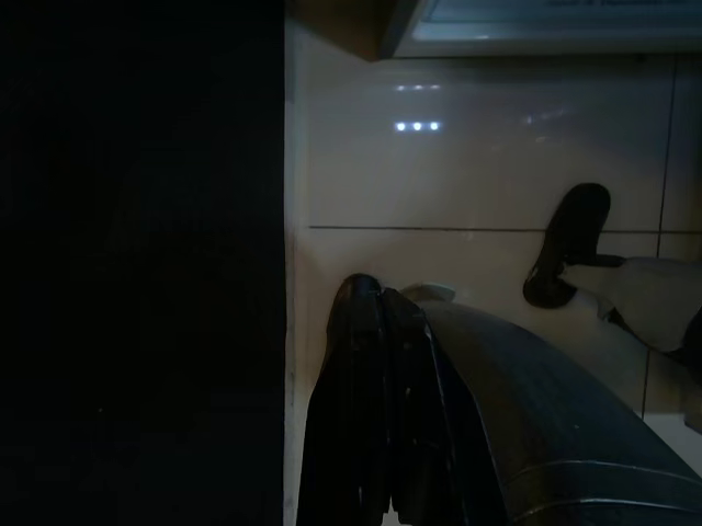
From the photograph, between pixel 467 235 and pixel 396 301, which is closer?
pixel 396 301

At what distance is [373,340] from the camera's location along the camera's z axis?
8.0cm

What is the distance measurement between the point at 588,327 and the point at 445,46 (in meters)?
0.442

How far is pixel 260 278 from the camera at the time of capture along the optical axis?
625 mm

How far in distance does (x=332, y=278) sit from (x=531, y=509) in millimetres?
530

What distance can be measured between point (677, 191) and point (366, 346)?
76.4cm

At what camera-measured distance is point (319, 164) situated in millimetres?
622

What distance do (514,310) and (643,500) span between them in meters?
0.556

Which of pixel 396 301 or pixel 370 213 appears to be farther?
pixel 370 213

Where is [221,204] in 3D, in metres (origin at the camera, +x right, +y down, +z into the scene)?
(-0.185, -0.077, 0.613)

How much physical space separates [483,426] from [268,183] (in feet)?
1.899

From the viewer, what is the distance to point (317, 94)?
2.025 ft

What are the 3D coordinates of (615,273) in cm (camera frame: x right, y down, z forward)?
(31.9, 1.6, 55.0)

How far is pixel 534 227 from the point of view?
646 millimetres

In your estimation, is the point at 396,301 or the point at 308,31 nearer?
the point at 396,301

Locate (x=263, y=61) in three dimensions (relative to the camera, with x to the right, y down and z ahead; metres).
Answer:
(-0.126, -0.271, 0.610)

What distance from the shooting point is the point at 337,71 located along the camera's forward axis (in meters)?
0.619

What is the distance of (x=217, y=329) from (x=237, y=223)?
150mm

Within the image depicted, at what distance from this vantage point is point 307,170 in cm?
62.1

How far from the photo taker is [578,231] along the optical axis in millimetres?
642

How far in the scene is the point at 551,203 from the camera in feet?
2.125
